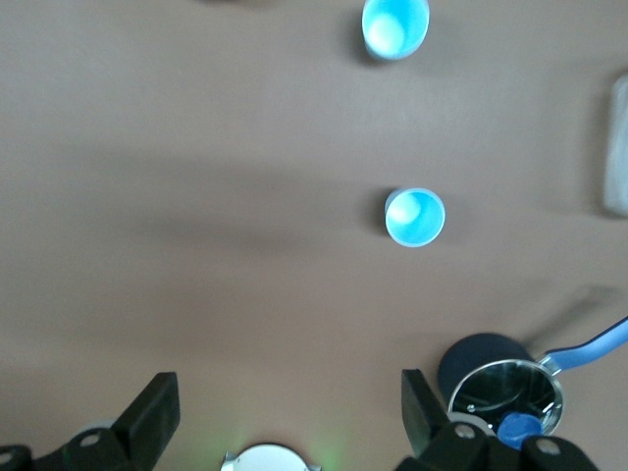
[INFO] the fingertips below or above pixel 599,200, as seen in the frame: below
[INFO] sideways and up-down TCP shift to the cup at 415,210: 15.9 cm to the right, 5.3 cm up
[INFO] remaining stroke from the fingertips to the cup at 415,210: 39.8 cm
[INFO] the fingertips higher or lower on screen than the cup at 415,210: lower
